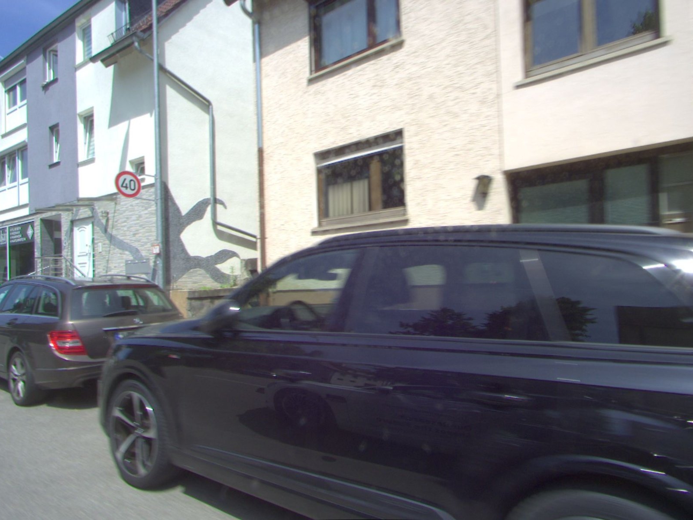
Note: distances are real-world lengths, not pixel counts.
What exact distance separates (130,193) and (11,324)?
16.7ft

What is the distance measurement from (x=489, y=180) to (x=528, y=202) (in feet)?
2.89

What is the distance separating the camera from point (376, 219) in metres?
7.09

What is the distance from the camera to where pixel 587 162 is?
513 centimetres

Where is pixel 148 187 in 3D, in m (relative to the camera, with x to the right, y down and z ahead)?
(-5.02, -1.77, 11.11)

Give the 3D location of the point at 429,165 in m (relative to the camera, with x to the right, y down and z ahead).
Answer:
(1.25, -1.36, 6.38)

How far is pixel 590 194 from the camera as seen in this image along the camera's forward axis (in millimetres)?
5112

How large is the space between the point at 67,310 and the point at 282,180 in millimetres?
4542

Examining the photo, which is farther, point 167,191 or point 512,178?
point 167,191

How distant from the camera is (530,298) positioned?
162 cm

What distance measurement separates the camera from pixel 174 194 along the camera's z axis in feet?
36.0

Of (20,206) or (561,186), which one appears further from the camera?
(20,206)

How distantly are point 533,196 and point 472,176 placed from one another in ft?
2.84

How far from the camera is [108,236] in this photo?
12.2 meters

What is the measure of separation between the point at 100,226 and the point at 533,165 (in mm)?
11846

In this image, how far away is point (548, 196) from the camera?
5447 millimetres

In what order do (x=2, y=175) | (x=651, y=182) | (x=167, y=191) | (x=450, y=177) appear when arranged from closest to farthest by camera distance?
(x=651, y=182) < (x=450, y=177) < (x=167, y=191) < (x=2, y=175)

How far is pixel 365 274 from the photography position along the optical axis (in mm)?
2236

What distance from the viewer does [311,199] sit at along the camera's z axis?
26.0ft

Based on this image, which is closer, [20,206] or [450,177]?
[450,177]

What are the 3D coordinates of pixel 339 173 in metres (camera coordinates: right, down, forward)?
(-0.15, -1.97, 10.17)

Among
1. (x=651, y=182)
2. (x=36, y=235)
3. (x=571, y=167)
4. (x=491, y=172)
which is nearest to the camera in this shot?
(x=651, y=182)

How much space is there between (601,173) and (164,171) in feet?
31.5
